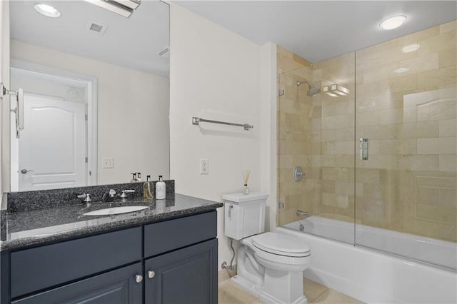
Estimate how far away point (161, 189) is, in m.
1.59
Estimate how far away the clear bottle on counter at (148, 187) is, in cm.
164.1
